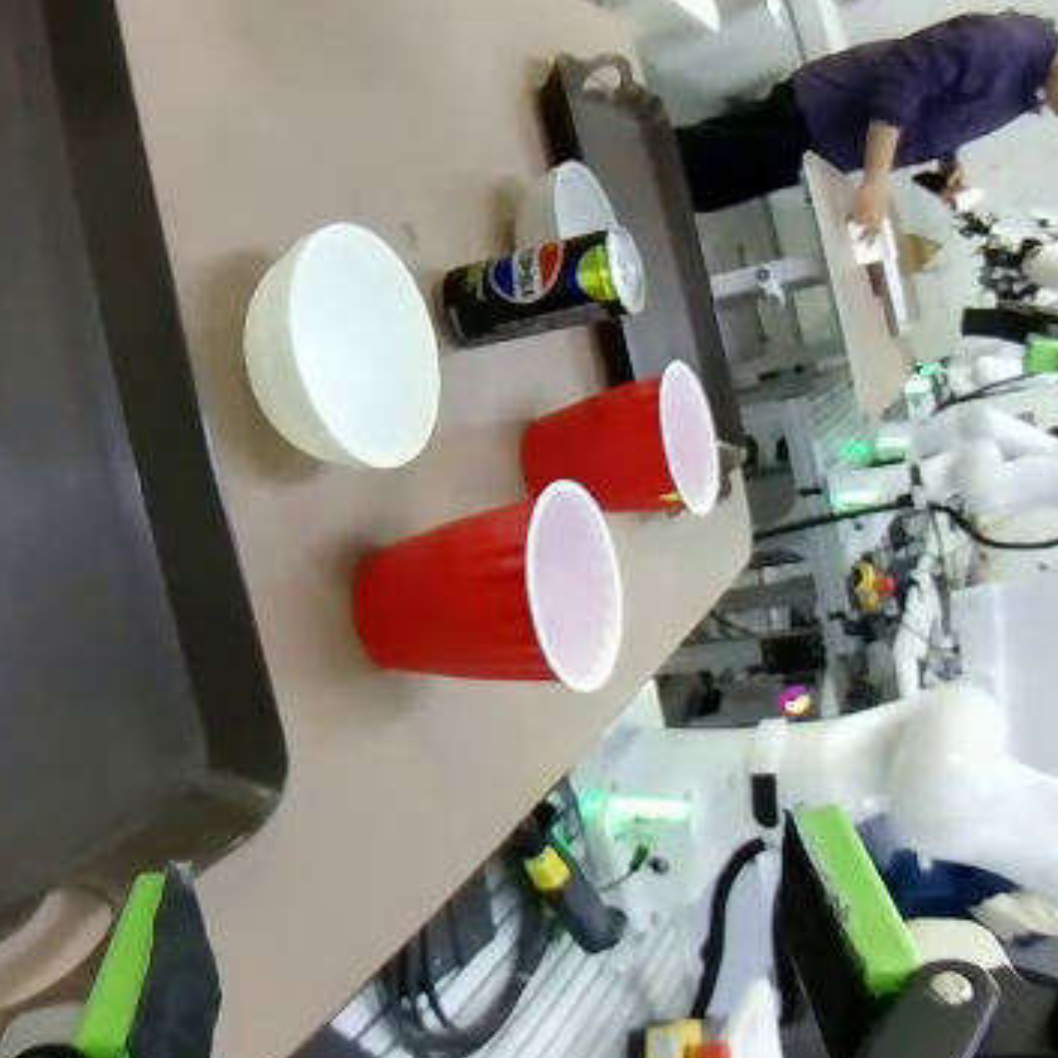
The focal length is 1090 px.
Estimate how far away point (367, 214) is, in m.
0.59
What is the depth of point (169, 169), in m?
0.46
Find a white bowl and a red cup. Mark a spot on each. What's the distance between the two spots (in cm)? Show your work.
White bowl: at (340, 340), depth: about 47.2 cm
Red cup: at (508, 591), depth: about 45.5 cm
Difference across the image: about 13.0 cm
Depth difference = 47.2 - 45.5 = 1.7 cm
Straight-line distance = sqrt(difference across the image^2 + depth difference^2) = sqrt(13.0^2 + 1.7^2) = 13.1 cm
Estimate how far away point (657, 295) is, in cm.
98.5
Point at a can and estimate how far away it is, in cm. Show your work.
Pixel: (573, 280)
Edge pixels: (533, 250), (549, 327)
Span in the image = sqrt((549 - 533)^2 + (327 - 250)^2) = 79 px
True span: about 4.5 cm
Depth = focal length * true span / span in the image = 1090 * 4.5 / 79 = 62.1 cm
